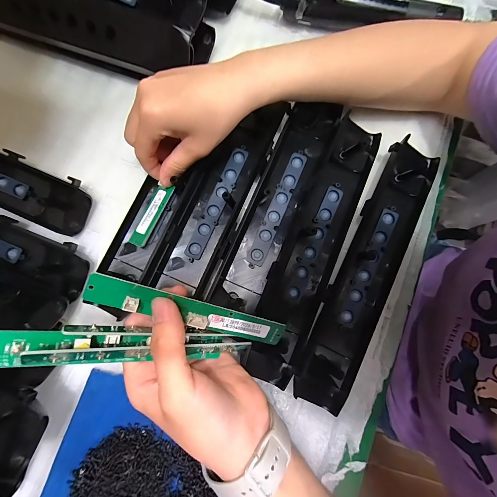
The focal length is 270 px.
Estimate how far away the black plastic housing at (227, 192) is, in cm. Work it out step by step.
Edge pixels: (279, 102), (193, 297)
Physical size ≈ 21.8 cm
Size in the image = sqrt((279 - 193)^2 + (297 - 102)^2) = 213 px
Depth = focal length * physical size / size in the image = 270 * 21.8 / 213 = 27.6 cm
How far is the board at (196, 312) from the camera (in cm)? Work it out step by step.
Edge pixels: (85, 285), (282, 335)
Physical size ≈ 13.7 cm
Size in the image = sqrt((282 - 85)^2 + (335 - 285)^2) = 203 px
Depth = focal length * physical size / size in the image = 270 * 13.7 / 203 = 18.2 cm
